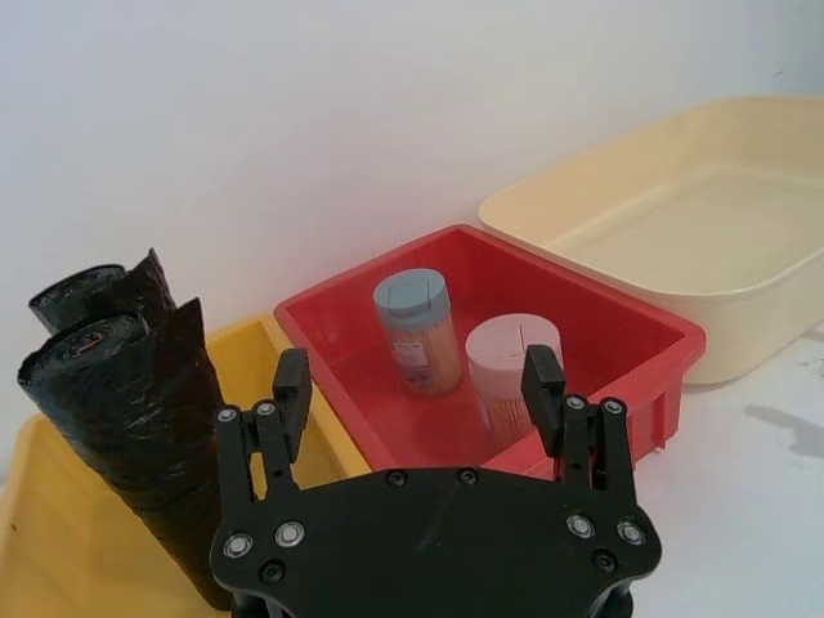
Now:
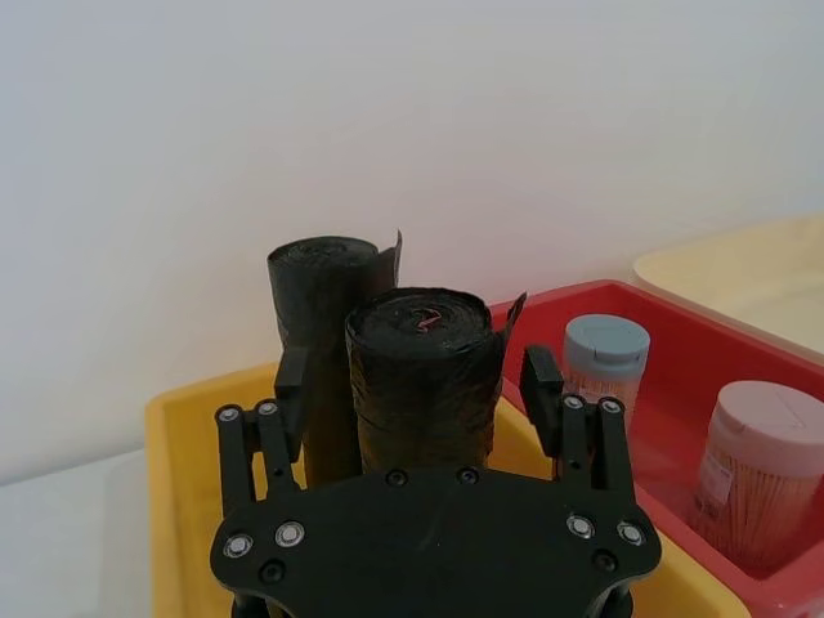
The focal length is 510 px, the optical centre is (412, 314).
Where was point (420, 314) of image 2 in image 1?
[83, 341]
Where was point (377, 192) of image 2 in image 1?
[204, 195]
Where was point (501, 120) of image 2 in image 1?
[309, 98]
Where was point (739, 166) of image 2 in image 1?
[603, 74]
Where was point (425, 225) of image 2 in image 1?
[265, 213]
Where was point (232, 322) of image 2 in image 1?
hidden
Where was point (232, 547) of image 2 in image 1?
on the gripper
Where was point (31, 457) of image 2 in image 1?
out of view
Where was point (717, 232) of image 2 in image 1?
[597, 145]
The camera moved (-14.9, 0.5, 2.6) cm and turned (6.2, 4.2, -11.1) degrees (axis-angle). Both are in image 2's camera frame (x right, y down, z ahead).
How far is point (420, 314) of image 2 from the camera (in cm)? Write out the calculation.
In image 1: (83, 341)
Lens distortion: small
Corrected for the turn = (83, 341) rotated by (-6.2, -4.2, 11.1) degrees = (21, 328)
Parallax in x = 21 - 420 = -399 px
Pixels from centre = 21 - 412 = -391 px
Depth = (focal length * move right - pixels from centre * move ahead) / parallax = (510 * (-14.9) - (-391) * 2.6) / (-399) = (-7599 - (-1016.6)) / (-399) = -6582.4 / (-399) = 16.5 cm
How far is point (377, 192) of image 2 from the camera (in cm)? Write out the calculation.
In image 1: (204, 195)
Lens distortion: small
Corrected for the turn = (204, 195) rotated by (-6.2, -4.2, 11.1) degrees = (187, 207)
Parallax in x = 187 - 377 = -190 px
Pixels from centre = 187 - 412 = -225 px
Depth = (focal length * move right - pixels from centre * move ahead) / parallax = (510 * (-14.9) - (-225) * 2.6) / (-190) = (-7599 - (-585)) / (-190) = -7014 / (-190) = 36.9 cm
